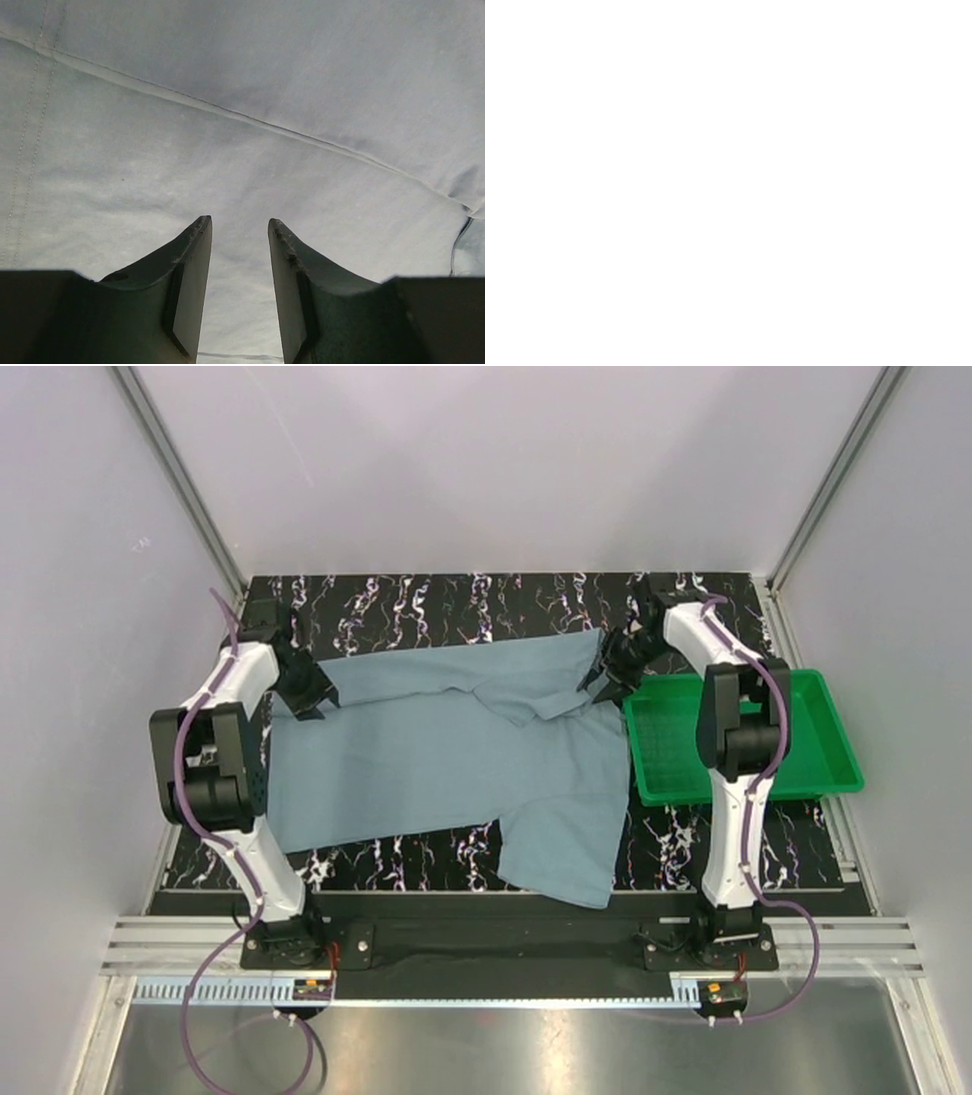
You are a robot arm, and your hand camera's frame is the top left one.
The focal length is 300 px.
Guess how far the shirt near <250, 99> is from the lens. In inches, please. 6.7 in.
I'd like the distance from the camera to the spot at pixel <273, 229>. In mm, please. 131 mm.
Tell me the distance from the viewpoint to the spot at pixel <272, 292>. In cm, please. 27.6 cm.
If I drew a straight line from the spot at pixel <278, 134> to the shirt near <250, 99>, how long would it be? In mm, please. 30 mm.
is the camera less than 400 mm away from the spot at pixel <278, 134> Yes.
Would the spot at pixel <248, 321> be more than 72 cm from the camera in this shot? No.
